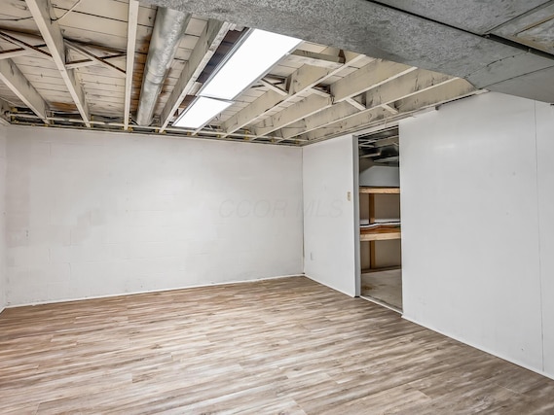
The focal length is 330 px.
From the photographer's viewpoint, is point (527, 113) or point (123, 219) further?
point (123, 219)

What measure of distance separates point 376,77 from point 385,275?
409cm

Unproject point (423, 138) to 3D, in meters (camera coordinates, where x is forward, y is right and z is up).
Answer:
(3.50, 1.58, 0.75)

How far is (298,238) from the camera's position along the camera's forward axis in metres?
5.82

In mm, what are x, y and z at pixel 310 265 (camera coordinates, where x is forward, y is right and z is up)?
(5670, 578, -1016)

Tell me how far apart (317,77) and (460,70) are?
1.19 m

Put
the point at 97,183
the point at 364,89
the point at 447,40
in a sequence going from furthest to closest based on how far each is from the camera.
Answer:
the point at 97,183 → the point at 364,89 → the point at 447,40

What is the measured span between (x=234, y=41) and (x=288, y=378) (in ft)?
8.00

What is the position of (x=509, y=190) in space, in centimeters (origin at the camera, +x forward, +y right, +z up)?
(269, 194, 15)

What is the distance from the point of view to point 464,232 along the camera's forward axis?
3.07m

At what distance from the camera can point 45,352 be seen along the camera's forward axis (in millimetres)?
2945

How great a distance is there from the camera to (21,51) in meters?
2.22

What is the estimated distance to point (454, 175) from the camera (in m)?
3.16

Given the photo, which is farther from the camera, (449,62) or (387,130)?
(387,130)

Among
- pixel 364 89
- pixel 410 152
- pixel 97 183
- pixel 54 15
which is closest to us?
pixel 54 15

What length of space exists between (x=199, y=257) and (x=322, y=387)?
3237 millimetres

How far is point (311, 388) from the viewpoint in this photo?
2337mm

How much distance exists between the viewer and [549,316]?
2.44 m

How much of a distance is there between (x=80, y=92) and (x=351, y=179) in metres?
3.34

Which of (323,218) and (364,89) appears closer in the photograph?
(364,89)

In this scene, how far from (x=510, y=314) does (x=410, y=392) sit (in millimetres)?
1165

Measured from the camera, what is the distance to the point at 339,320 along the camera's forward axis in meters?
3.68

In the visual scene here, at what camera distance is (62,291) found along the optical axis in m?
4.40
